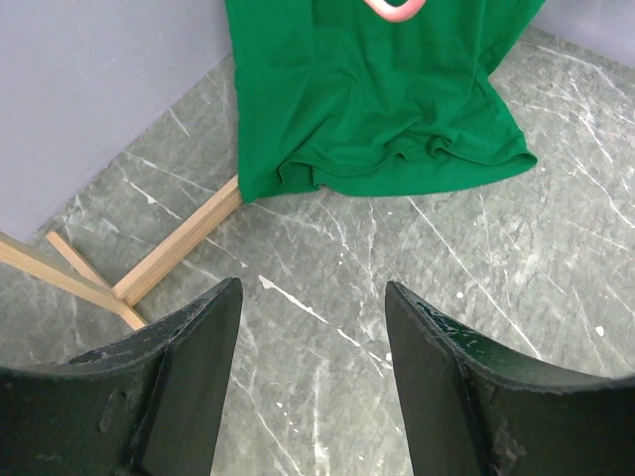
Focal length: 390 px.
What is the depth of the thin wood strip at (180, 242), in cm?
44.1
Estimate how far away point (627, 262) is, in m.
0.470
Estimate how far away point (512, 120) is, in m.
0.537
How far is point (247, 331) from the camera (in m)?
0.441
